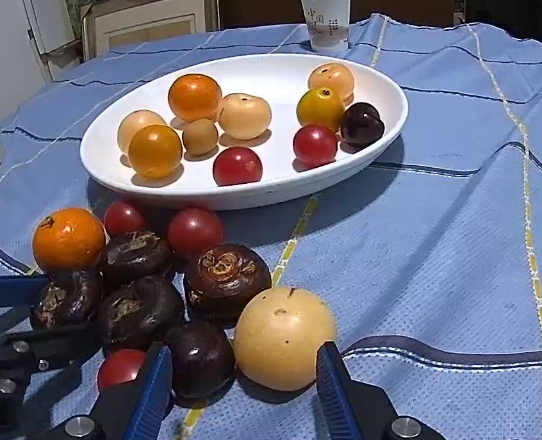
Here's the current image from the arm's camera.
real distance the dark plum at (201, 358) to the white plate at (243, 200) ... 9.5 cm
range pixel (367, 305) to the pale round fruit at (284, 339) ... 5.9 cm
3D distance between the paper cup at (325, 20) and pixel (522, 201) ... 38.3 cm
far object the dark plum at (201, 358) vs the paper cup at (325, 20) ... the paper cup
the white plate at (243, 200) distance from lens ... 21.4 cm
